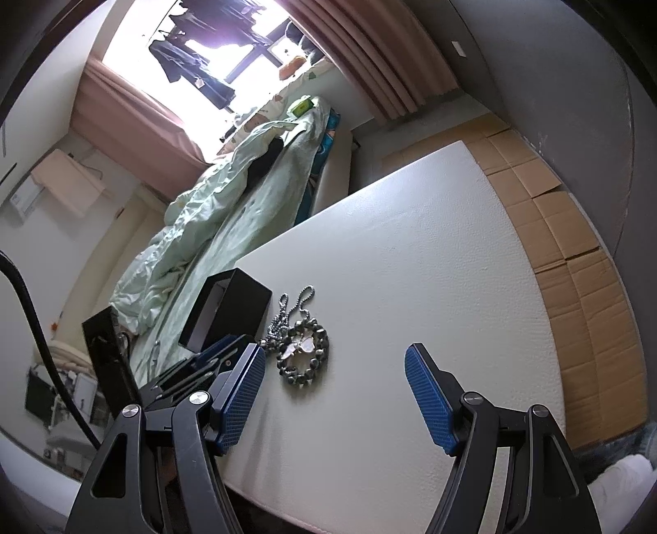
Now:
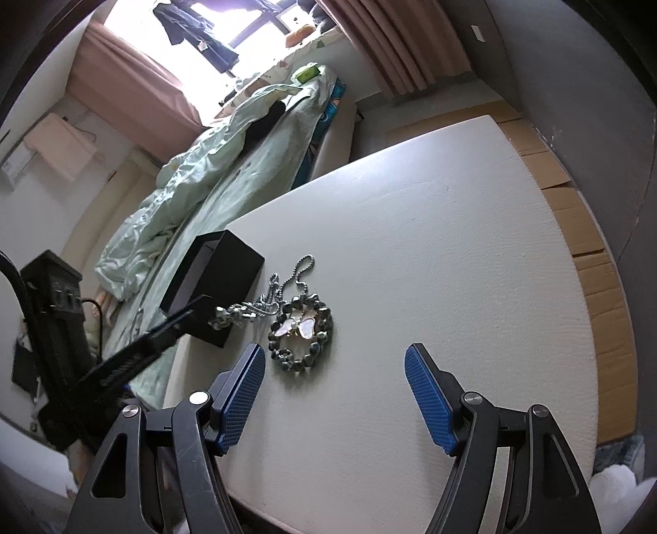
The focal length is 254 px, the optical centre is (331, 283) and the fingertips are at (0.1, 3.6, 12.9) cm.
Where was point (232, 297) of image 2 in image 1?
[244, 327]
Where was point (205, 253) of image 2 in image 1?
[218, 291]
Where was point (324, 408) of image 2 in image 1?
[324, 412]
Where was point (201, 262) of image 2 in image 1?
[215, 300]
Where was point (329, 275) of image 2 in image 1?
[326, 301]
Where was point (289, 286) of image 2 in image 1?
[293, 313]
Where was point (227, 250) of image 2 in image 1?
[238, 287]
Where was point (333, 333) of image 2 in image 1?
[329, 350]
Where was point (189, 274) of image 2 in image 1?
[204, 310]
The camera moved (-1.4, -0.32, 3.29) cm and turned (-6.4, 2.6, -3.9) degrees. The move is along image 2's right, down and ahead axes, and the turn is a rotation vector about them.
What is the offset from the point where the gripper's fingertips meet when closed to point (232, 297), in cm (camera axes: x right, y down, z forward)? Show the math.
In image 1: (244, 327)
Lens distortion: small
With the camera's turn undone = (244, 327) rotated by (6.4, -2.6, 3.9) degrees = (230, 292)
Disparity in y = 292 - 297 = -5 px, too small to triangulate
Depth ≈ 25.4 cm
Right of the camera ≈ -10.6 cm
Down from the camera ≈ 1.5 cm
From the fingertips = (right, down, depth) - fingertips = (-10.6, 1.5, 25.4) - (0.1, 3.6, 12.9) = (-10.7, -2.1, 12.5) cm
If I closed now, would that point be between the fingertips? no
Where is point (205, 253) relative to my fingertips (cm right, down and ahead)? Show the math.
In image 1: (218, 291)
Lens distortion: small
With the camera's turn undone = (218, 291) rotated by (6.4, -2.6, 3.9) degrees = (204, 254)
Disparity in x = 204 - 205 = -1 px, too small to triangulate
Depth ≈ 31.4 cm
Right of the camera ≈ -17.2 cm
Down from the camera ≈ -4.1 cm
From the fingertips = (right, down, depth) - fingertips = (-17.2, -4.1, 31.4) - (0.1, 3.6, 12.9) = (-17.3, -7.7, 18.5) cm
If I closed now, would that point be between the fingertips? no
